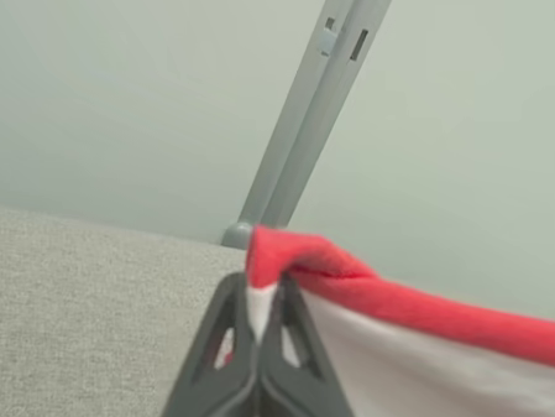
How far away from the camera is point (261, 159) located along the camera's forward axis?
0.72 meters

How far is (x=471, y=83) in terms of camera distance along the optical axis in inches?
29.67

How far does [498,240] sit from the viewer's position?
90.0cm

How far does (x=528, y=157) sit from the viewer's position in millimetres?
835

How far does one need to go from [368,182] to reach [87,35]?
15.09 inches

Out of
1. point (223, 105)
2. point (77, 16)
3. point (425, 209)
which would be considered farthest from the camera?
point (425, 209)

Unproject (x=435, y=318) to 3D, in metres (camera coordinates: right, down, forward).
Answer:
(0.028, 0.020, 0.110)

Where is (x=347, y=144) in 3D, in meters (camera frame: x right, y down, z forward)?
(0.084, -0.077, 0.750)

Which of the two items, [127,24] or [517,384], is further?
[127,24]

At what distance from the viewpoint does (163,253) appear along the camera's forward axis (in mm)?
393

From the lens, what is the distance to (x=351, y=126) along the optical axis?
74.0cm

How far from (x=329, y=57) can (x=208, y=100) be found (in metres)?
0.14

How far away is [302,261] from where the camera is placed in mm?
104

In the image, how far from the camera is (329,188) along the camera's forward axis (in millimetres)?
775

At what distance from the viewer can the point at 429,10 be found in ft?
2.28

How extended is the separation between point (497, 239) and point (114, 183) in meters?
0.55

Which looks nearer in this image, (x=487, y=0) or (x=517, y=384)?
(x=517, y=384)

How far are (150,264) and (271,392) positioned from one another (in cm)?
30.1

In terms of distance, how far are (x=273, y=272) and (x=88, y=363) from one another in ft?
0.64

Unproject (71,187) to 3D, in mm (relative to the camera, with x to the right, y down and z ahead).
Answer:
(-231, -24, 665)

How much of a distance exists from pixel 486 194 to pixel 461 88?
170mm

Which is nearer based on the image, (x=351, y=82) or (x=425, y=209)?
(x=351, y=82)

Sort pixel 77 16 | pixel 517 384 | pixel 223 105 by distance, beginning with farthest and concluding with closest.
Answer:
pixel 223 105 → pixel 77 16 → pixel 517 384
